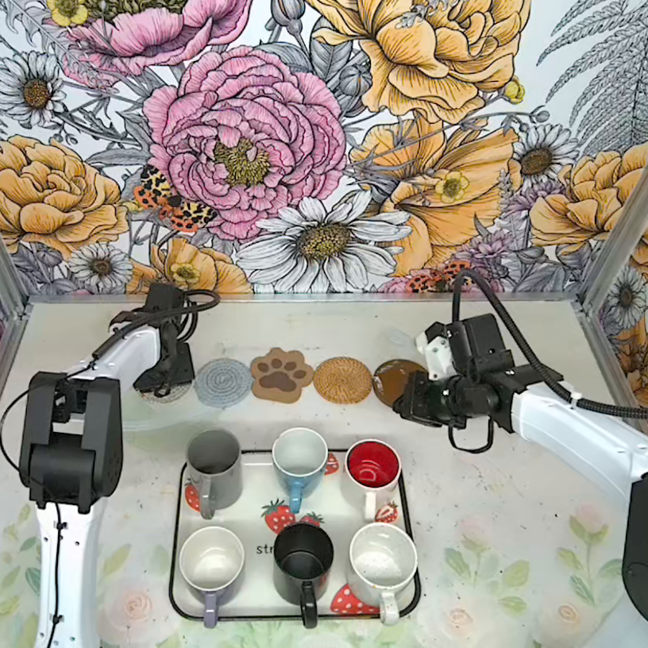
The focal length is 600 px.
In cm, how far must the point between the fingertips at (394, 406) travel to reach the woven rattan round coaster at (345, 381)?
19.2
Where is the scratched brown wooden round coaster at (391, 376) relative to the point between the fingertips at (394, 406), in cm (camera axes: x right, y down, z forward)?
3.0, -3.8, 18.9
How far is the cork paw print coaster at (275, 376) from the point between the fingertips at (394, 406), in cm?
26.6
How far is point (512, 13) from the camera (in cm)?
87.7
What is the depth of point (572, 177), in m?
1.080
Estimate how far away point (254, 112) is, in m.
0.988
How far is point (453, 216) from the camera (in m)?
1.143
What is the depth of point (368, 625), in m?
0.838
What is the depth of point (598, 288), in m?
1.253
